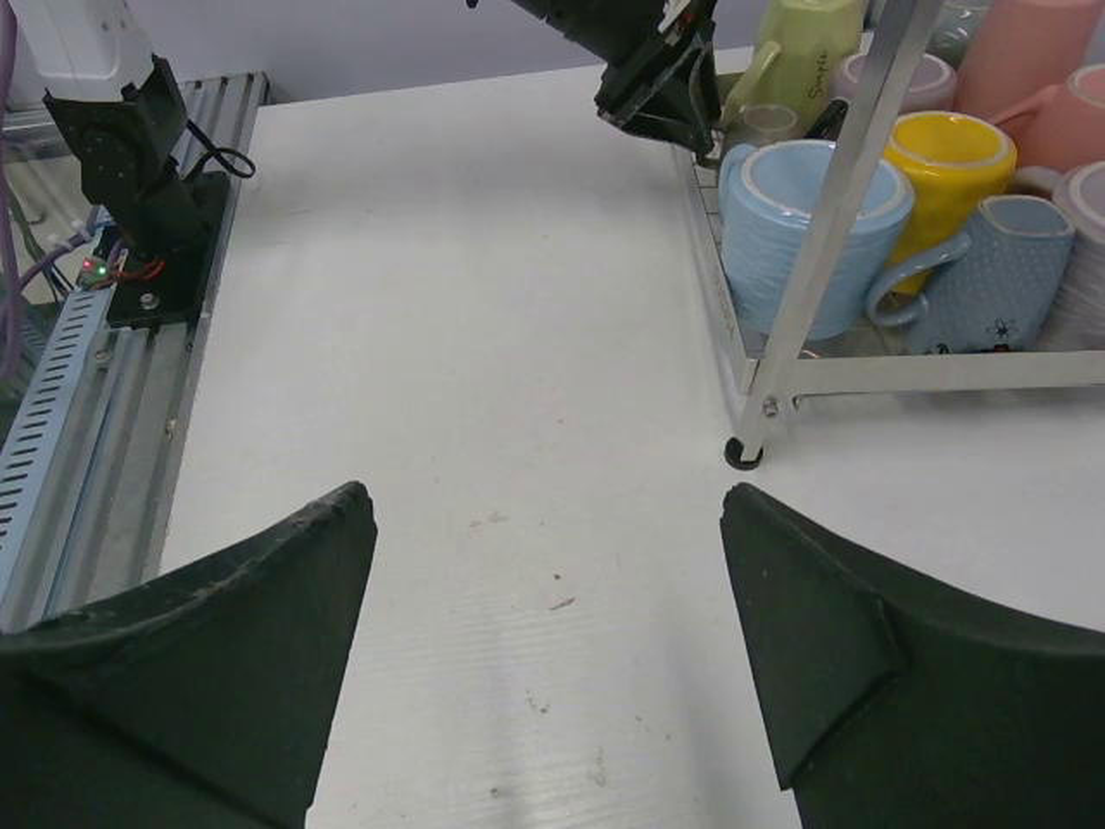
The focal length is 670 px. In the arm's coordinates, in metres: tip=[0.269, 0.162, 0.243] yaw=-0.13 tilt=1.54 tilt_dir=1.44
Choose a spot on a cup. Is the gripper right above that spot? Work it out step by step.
Cup: at (988, 294)
Spot straight below the gripper: (571, 740)
Offset right in the image ~ 0.229 m
Offset up in the image ~ 0.193 m
Image right, in the arm's axes = (cos(yaw), sin(yaw)) = (cos(-0.13), sin(-0.13)) = (0.992, -0.130)
Image up, in the arm's axes = (-sin(yaw), cos(yaw)) = (0.130, 0.992)
Move = offset right * image right + offset up * image up = 0.229 * (0.992, -0.130) + 0.193 * (0.130, 0.992) = (0.252, 0.162) m
Target = tip + move = (0.269, 0.162) + (0.252, 0.162) = (0.521, 0.324) m
Distance to move = sqrt(0.252**2 + 0.162**2) = 0.300 m
Lined up (within 0.02 m)? 0.300 >= 0.02, so no
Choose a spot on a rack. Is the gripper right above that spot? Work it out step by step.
Rack: at (781, 367)
Spot straight below the gripper: (571, 740)
Offset right in the image ~ 0.114 m
Offset up in the image ~ 0.159 m
Image right, in the arm's axes = (cos(yaw), sin(yaw)) = (cos(-0.13), sin(-0.13)) = (0.992, -0.130)
Image up, in the arm's axes = (-sin(yaw), cos(yaw)) = (0.130, 0.992)
Move = offset right * image right + offset up * image up = 0.114 * (0.992, -0.130) + 0.159 * (0.130, 0.992) = (0.134, 0.143) m
Target = tip + move = (0.269, 0.162) + (0.134, 0.143) = (0.403, 0.305) m
Distance to move = sqrt(0.134**2 + 0.143**2) = 0.196 m
Lined up (within 0.02 m)? 0.196 >= 0.02, so no
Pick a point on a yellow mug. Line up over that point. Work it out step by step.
Yellow mug: at (957, 159)
Spot straight below the gripper: (571, 740)
Offset right in the image ~ 0.234 m
Offset up in the image ~ 0.283 m
Image right, in the arm's axes = (cos(yaw), sin(yaw)) = (cos(-0.13), sin(-0.13)) = (0.992, -0.130)
Image up, in the arm's axes = (-sin(yaw), cos(yaw)) = (0.130, 0.992)
Move = offset right * image right + offset up * image up = 0.234 * (0.992, -0.130) + 0.283 * (0.130, 0.992) = (0.269, 0.250) m
Target = tip + move = (0.269, 0.162) + (0.269, 0.250) = (0.538, 0.412) m
Distance to move = sqrt(0.269**2 + 0.250**2) = 0.367 m
Lined up before the move (within 0.02 m)? 0.367 >= 0.02, so no
